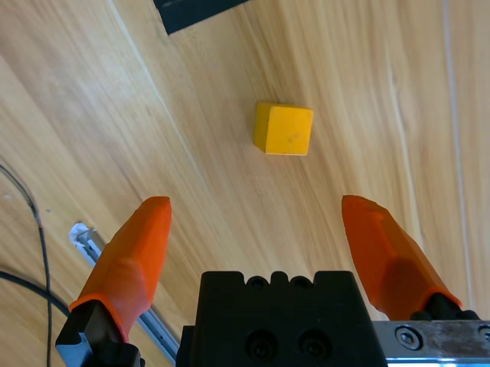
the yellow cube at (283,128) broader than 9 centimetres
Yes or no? no
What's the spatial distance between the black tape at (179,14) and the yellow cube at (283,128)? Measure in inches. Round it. about 5 inches
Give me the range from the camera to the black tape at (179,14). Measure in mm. about 240 millimetres
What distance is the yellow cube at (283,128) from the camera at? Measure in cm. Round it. about 25 centimetres
